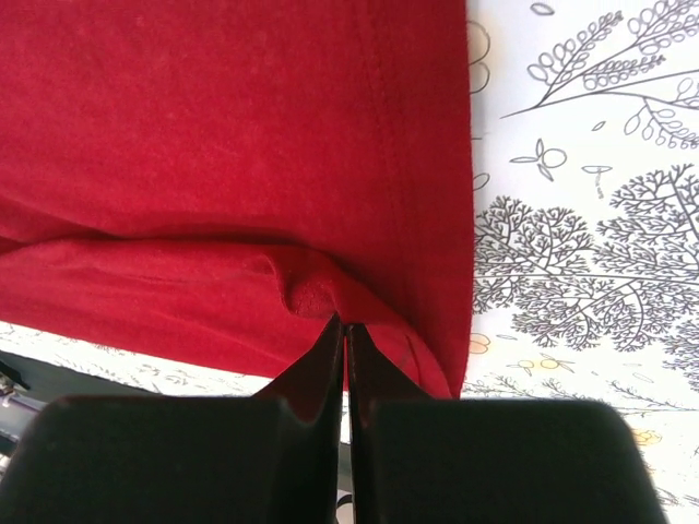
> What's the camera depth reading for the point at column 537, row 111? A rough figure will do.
Maybe 10 centimeters.
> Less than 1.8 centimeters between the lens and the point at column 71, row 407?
no
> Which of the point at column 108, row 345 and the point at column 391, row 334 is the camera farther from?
Probably the point at column 108, row 345.
